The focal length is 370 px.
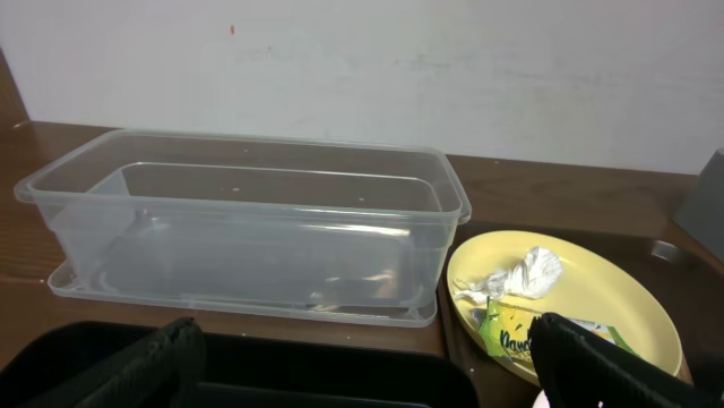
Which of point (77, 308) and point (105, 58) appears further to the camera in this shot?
point (105, 58)

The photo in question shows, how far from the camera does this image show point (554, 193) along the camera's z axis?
527 millimetres

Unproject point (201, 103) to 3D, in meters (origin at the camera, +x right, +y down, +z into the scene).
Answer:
(-0.256, -0.158, 0.573)

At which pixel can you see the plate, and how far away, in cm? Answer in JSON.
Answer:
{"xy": [588, 285], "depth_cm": 35.3}

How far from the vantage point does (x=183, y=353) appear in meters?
0.086

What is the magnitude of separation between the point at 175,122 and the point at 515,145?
55.4 cm

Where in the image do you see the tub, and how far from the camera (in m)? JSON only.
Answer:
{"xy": [243, 228], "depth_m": 0.265}

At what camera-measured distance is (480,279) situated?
35.1 centimetres

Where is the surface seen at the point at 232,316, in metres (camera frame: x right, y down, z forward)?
(-0.107, 0.090, 0.296)

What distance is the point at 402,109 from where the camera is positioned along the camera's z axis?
1.880ft

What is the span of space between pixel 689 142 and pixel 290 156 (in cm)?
65.1

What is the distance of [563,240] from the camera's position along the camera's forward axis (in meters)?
0.382

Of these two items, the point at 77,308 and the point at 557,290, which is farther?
the point at 557,290

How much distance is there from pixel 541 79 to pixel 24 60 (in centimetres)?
77.4

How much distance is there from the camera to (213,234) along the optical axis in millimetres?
269

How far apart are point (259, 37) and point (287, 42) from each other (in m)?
0.040

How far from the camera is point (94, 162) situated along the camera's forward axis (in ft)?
1.031

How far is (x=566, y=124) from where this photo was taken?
58.2cm

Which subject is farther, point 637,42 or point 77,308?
point 637,42
